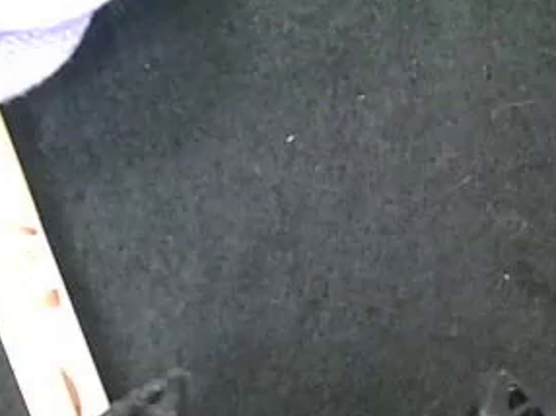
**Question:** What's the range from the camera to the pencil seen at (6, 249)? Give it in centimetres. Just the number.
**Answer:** 13.1

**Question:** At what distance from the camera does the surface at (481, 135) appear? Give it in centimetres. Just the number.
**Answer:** 14.4

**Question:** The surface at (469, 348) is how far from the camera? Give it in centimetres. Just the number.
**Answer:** 14.1

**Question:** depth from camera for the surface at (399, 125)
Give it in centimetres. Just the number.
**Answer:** 14.3

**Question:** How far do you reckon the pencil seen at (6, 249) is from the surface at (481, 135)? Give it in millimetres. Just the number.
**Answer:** 77

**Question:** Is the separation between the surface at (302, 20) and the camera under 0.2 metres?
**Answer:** Yep

